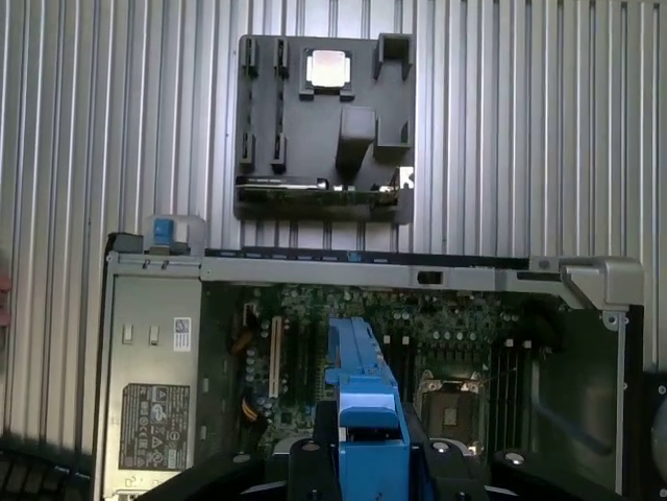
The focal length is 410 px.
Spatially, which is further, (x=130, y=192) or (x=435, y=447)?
(x=130, y=192)

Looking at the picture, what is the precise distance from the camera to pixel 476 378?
46.1 centimetres

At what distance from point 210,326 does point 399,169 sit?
209mm

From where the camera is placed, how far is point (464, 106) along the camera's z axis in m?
0.49

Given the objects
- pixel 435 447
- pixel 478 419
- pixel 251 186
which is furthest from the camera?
pixel 478 419

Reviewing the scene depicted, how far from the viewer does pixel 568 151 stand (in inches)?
19.26

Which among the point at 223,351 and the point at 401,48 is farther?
the point at 401,48

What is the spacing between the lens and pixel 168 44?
48.2cm

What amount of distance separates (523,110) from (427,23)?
0.512 ft

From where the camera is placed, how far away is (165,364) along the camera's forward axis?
30.8cm

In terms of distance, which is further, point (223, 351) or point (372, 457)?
point (223, 351)

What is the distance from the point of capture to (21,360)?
0.47 meters

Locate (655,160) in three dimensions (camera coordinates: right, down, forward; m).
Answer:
(0.392, -0.116, 0.493)

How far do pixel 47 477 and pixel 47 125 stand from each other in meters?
0.39

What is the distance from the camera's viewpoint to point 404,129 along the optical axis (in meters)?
0.46

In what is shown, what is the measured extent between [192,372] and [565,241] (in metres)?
0.43

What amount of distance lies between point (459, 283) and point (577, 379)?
17.9 cm

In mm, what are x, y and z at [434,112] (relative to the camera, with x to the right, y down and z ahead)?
(121, -170, 487)

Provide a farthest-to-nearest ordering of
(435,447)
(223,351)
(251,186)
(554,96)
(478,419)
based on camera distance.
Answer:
(554,96), (478,419), (251,186), (223,351), (435,447)

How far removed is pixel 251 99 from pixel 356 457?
437 mm

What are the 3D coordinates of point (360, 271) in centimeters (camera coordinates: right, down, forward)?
(2.1, 1.2, 31.0)

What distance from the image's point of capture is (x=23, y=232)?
1.549 feet

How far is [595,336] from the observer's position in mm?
350
